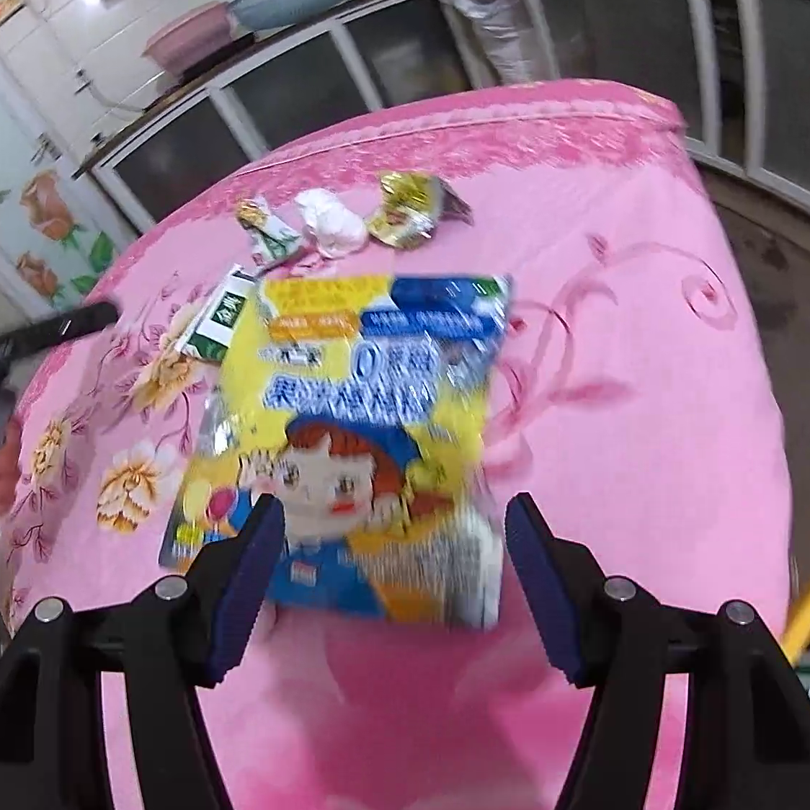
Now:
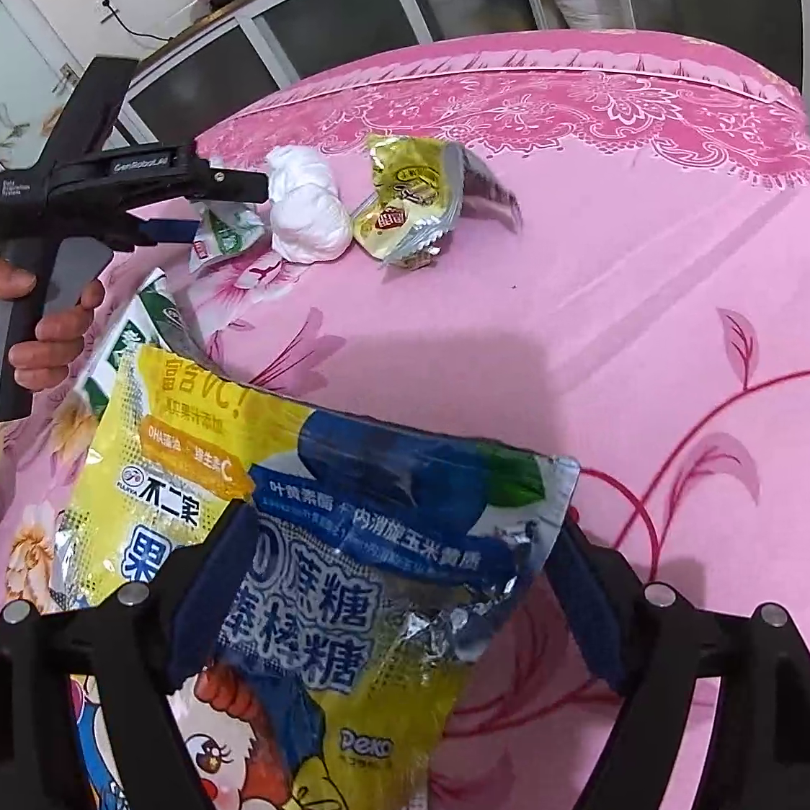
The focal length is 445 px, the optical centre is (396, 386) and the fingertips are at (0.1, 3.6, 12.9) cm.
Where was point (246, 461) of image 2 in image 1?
[358, 311]
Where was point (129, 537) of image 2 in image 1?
[269, 382]
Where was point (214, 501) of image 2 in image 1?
[334, 346]
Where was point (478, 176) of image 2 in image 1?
[449, 194]
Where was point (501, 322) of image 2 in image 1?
[467, 263]
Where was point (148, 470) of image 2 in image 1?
[278, 347]
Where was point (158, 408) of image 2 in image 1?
[288, 308]
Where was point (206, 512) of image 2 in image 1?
[328, 353]
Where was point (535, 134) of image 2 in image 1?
[475, 166]
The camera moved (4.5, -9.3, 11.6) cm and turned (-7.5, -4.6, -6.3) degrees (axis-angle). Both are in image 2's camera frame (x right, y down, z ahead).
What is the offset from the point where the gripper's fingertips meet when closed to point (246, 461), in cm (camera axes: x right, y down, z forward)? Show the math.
In image 1: (358, 311)
Lens distortion: small
Corrected for the turn = (358, 311) rotated by (7.5, 4.6, 6.3) degrees = (405, 248)
Disparity in y = 248 - 461 = -213 px
Pixels from centre = 248 - 386 = -138 px
Depth = (focal length · move down - pixels from centre · move ahead) / disparity = (445 · (-9.3) - (-138) · 11.6) / (-213) = (-4138.5 - (-1600.8)) / (-213) = -2537.7 / (-213) = 11.9 cm
Right of the camera ≈ -4.2 cm
Down from the camera ≈ 2.1 cm
Offset = (right, down, depth) - fingertips = (-4.2, 2.1, 11.9) - (0.1, 3.6, 12.9) = (-4.3, -1.5, -1.0) cm
Between the fingers? maybe
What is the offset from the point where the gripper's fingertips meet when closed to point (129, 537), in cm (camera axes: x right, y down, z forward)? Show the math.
In image 1: (269, 382)
Lens distortion: too large to triangulate
Estimated depth ≈ 13.0 cm
Right of the camera ≈ -9.4 cm
Down from the camera ≈ 5.3 cm
Offset = (right, down, depth) - fingertips = (-9.4, 5.3, 13.0) - (0.1, 3.6, 12.9) = (-9.5, 1.7, 0.1) cm
Between the fingers? no
